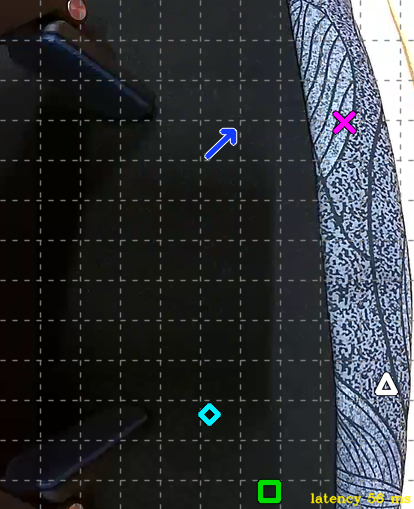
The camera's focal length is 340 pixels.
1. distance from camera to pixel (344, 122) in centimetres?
11.1
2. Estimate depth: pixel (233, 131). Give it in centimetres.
11.3
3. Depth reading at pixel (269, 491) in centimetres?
10.7
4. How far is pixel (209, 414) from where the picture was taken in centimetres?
10.7
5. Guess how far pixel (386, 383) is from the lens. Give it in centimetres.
10.4
